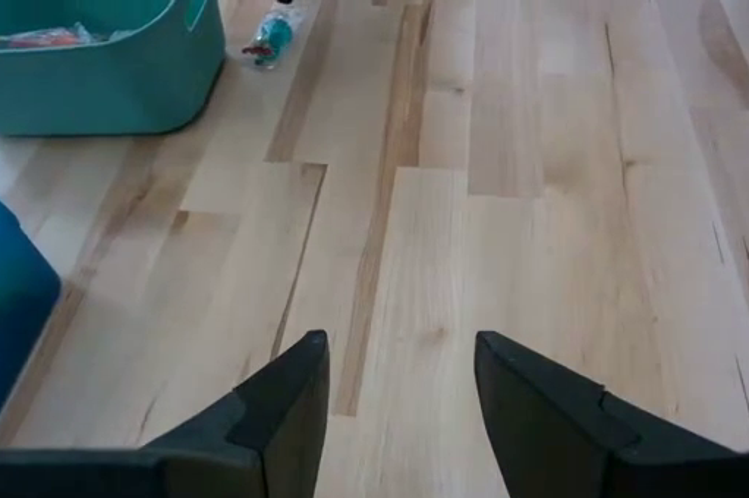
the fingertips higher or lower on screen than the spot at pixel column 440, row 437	higher
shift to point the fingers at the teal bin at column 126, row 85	15.4 cm left, 6.2 cm up
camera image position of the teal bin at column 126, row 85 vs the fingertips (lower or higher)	higher
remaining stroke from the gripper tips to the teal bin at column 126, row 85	21.2 cm
